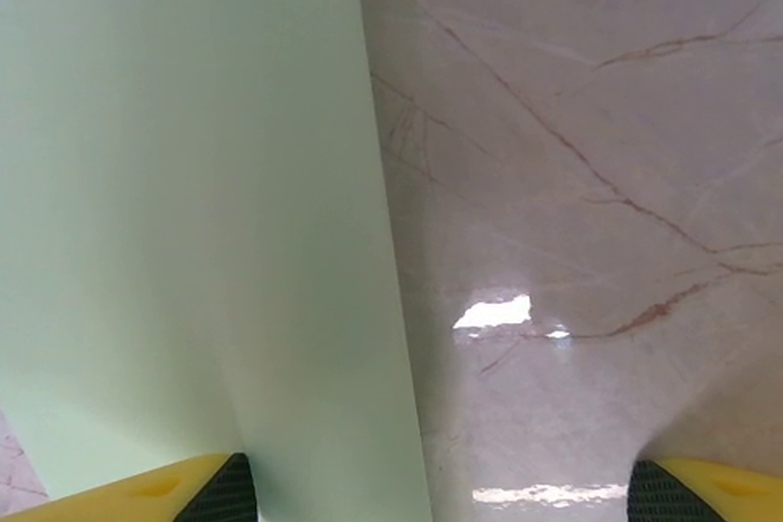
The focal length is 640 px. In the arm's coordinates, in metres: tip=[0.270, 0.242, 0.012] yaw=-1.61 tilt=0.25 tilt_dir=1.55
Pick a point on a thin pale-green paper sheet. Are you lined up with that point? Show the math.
Thin pale-green paper sheet: pixel (163, 267)
Going straight down, the gripper lands at: (456, 459)
Offset right in the picture ≈ -0.044 m
Offset up in the picture ≈ 0.028 m
Picture right, in the arm's axes = (cos(yaw), sin(yaw)) = (cos(-1.61), sin(-1.61)) = (-0.039, -0.999)
Picture up, in the arm's axes = (-sin(yaw), cos(yaw)) = (0.999, -0.039)
Move = offset right × picture right + offset up × picture up = -0.044 × (-0.039, -0.999) + 0.028 × (0.999, -0.039) = (0.030, 0.043) m
Goal = tip + move = (0.270, 0.242) + (0.030, 0.043) = (0.300, 0.285) m
Distance to move = √(0.030² + 0.043²) = 0.052 m
Lined up (within 0.02 m)? 0.052 ≥ 0.02, so no
